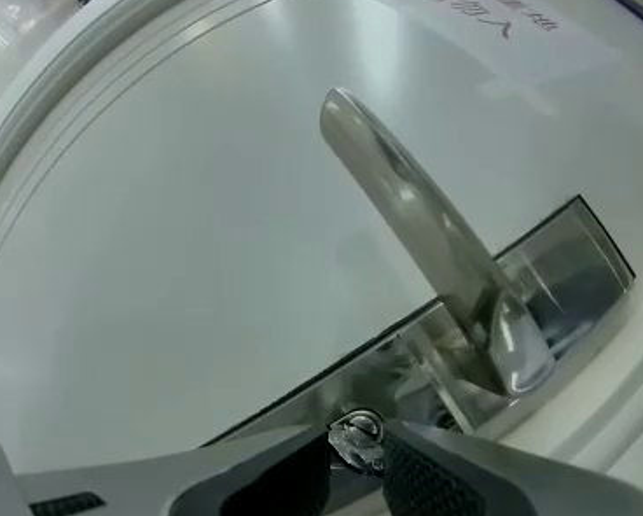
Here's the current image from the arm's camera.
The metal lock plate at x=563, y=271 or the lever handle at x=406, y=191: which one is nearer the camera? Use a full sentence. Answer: Checking the metal lock plate at x=563, y=271 against the lever handle at x=406, y=191, the one with less depth is the lever handle.
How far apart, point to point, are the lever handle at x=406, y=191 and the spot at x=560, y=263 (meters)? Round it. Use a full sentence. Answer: Going straight from the lever handle at x=406, y=191 to the spot at x=560, y=263 covers 0.12 m.
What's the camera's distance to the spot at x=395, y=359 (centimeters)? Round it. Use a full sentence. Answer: The z-distance from the camera to the spot at x=395, y=359 is 12 cm.
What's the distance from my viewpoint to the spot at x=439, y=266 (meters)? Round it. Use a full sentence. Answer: The z-distance from the camera to the spot at x=439, y=266 is 0.08 m.
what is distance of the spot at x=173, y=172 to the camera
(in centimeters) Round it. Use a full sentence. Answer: The distance from the camera to the spot at x=173, y=172 is 21 cm.
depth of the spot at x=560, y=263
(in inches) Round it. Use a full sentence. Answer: The camera is separated from the spot at x=560, y=263 by 5 in.
